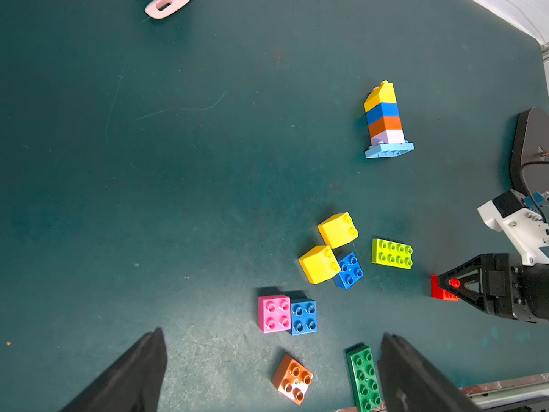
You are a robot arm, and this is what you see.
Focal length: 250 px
How wide is the orange brick at x=291, y=381 where the fingers would close on it (inches)?
Answer: ~1.5 in
I'm wondering whether the pink brick at x=273, y=306 is less wide than 3 in. (yes/no)
Answer: yes
How much distance separates the camera from the blue brick at x=349, y=275 (inches)?
Answer: ~12.2 in
